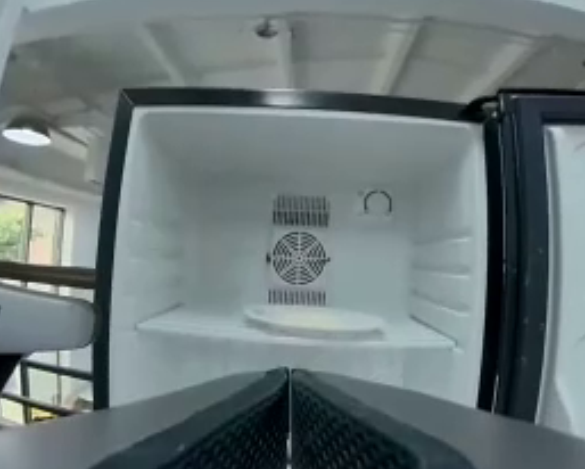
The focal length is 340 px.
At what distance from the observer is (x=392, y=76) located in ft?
12.106

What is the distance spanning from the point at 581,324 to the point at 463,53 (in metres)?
4.082

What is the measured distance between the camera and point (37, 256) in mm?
4881

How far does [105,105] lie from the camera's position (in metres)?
3.769

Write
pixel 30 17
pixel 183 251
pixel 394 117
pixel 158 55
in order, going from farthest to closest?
pixel 158 55
pixel 30 17
pixel 183 251
pixel 394 117

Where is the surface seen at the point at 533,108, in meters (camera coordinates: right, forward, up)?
(0.229, 0.273, 0.116)

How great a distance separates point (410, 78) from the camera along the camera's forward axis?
373.3cm

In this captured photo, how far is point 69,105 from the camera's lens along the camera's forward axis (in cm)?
369.7

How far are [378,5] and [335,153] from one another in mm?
1228

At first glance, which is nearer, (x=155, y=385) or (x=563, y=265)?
(x=563, y=265)

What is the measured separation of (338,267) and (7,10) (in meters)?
1.725

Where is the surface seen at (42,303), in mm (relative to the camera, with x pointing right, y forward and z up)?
(-104, 125, -30)

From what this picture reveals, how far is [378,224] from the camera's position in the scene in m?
0.535

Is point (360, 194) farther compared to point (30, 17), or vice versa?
point (30, 17)

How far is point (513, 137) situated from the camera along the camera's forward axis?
284mm

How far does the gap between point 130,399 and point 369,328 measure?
274mm

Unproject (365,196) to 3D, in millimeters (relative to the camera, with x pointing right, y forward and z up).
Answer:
(116, 538, 59)

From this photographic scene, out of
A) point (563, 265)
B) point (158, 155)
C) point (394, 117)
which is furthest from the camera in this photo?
point (158, 155)

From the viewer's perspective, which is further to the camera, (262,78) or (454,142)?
(262,78)

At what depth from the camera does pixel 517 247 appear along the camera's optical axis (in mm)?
277

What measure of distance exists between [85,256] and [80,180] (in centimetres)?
120.2

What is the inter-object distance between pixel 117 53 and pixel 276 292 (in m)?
3.474

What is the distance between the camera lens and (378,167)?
468mm
